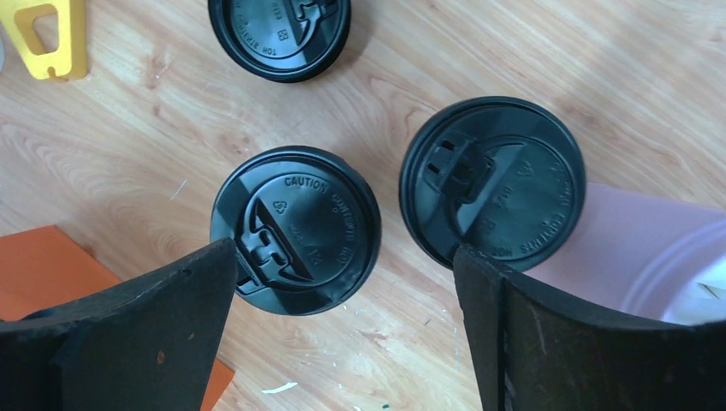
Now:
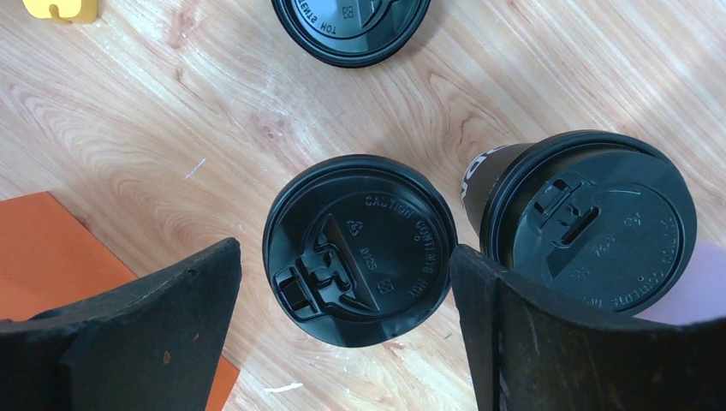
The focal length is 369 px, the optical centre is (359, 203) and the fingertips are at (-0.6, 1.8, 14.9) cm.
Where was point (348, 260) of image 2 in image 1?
[281, 238]
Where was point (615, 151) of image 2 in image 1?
[494, 108]
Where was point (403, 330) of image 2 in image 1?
[340, 296]
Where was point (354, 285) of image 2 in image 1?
[290, 260]
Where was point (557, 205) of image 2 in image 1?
[451, 164]
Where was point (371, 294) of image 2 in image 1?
[306, 266]
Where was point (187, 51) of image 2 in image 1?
[162, 90]
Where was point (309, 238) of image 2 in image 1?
[246, 222]
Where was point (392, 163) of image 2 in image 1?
[311, 150]
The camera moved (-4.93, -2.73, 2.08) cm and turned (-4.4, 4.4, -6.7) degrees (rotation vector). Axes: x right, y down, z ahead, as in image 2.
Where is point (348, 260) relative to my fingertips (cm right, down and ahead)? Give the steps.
In image 1: (281, 238)
Lens distortion: small
With the camera's turn undone = (281, 238) rotated by (4.4, -4.4, 6.7) degrees = (249, 199)
Disparity in x = 249 - 348 = -99 px
Pixels from centre = 249 - 359 = -110 px
Depth = (focal length * move right - pixels from centre * move ahead) / disparity = (369 * (-4.93) - (-110) * 2.08) / (-99) = (-1819.17 - (-228.8)) / (-99) = -1590.37 / (-99) = 16.1 cm
Right of the camera = (x - centre x) * depth / focal length = (348 - 359) * 16.1 / 369 = -0.5 cm
Down from the camera = (y - centre y) * depth / focal length = (260 - 203) * 16.1 / 369 = 2.5 cm
From the fingertips = (right, down, depth) - fingertips = (-0.5, 2.5, 16.1) - (-0.6, 1.8, 14.9) = (0.1, 0.7, 1.2) cm
Would the fingertips close on that exact spot? maybe
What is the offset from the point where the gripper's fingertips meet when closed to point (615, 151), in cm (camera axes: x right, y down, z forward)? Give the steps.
In image 1: (494, 108)
Lens distortion: small
With the camera's turn undone = (494, 108) rotated by (4.4, -4.4, 6.7) degrees = (477, 95)
Disparity in x = 477 - 615 = -138 px
Pixels from centre = 477 - 359 = 118 px
Depth = (focal length * move right - pixels from centre * move ahead) / disparity = (369 * (-4.93) - 118 * 2.08) / (-138) = (-1819.17 - 245.44) / (-138) = -2064.61 / (-138) = 15.0 cm
Right of the camera ≈ 10.6 cm
Down from the camera ≈ -2.1 cm
From the fingertips = (right, down, depth) - fingertips = (10.6, -2.1, 15.0) - (-0.6, 1.8, 14.9) = (11.2, -3.9, 0.1) cm
Would the fingertips close on that exact spot? no
